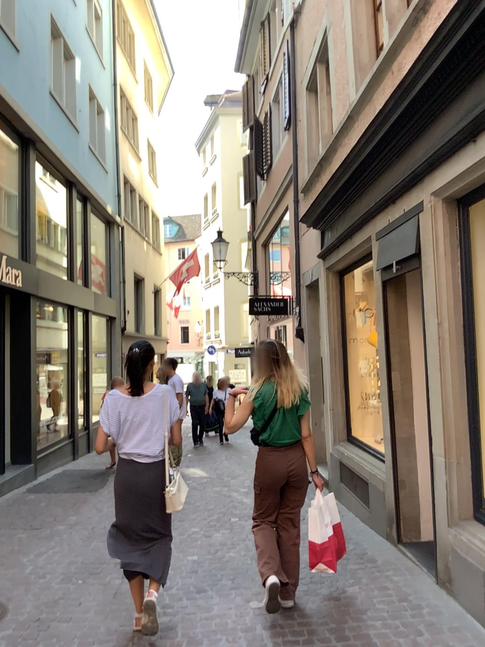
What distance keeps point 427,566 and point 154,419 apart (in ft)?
7.51

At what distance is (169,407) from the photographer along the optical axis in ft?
10.3

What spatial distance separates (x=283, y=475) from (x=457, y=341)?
1354 millimetres

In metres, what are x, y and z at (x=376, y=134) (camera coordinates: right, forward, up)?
(0.96, 3.87, 1.35)

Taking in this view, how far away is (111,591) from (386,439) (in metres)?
2.41

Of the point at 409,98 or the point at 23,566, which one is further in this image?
the point at 23,566

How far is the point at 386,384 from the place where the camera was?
4.49m

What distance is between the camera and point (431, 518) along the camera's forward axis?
3.86 meters

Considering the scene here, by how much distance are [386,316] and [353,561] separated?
194cm

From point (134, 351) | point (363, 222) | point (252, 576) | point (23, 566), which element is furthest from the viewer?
point (363, 222)

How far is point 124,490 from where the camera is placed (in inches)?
122

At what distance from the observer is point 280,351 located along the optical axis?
3.28 metres

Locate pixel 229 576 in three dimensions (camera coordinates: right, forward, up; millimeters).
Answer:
(-97, 3820, -1805)

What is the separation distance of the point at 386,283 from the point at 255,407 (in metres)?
1.84

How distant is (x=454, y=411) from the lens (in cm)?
331

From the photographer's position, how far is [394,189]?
12.7ft

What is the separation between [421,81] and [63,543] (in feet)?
14.8

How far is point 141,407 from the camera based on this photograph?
3.09 metres

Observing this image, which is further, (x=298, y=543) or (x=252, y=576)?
(x=252, y=576)

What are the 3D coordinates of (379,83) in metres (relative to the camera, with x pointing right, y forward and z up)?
(1.00, 3.97, 1.76)

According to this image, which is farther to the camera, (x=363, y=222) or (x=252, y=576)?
(x=363, y=222)

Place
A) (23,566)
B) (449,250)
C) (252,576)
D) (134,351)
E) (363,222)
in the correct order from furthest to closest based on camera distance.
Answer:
(363,222) > (23,566) > (252,576) > (449,250) > (134,351)

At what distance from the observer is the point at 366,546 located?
173 inches
